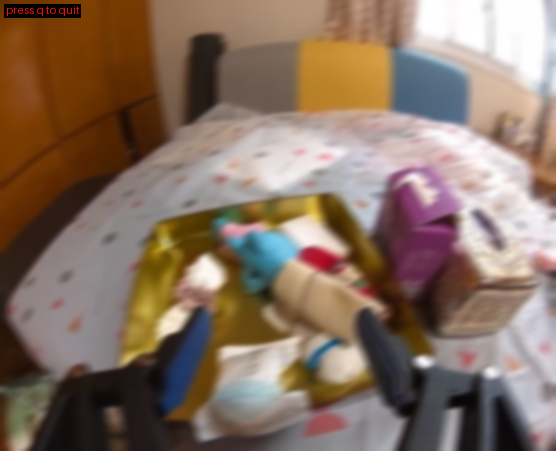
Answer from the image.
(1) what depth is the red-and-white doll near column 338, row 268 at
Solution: 256mm
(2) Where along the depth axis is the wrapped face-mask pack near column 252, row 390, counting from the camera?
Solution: 145mm
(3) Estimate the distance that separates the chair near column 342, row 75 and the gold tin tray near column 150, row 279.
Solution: 992mm
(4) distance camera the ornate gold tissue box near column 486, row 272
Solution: 177mm
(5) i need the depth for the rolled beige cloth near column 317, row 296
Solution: 211mm
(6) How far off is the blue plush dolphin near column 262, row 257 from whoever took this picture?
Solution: 258mm
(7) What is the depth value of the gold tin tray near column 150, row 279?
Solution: 291mm
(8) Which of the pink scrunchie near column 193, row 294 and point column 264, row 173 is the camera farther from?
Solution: point column 264, row 173
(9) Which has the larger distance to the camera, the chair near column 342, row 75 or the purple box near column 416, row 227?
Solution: the chair
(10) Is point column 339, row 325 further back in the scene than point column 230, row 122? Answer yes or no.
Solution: no
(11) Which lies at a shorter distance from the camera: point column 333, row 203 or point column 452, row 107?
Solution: point column 333, row 203
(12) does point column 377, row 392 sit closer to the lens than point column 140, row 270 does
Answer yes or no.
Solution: yes
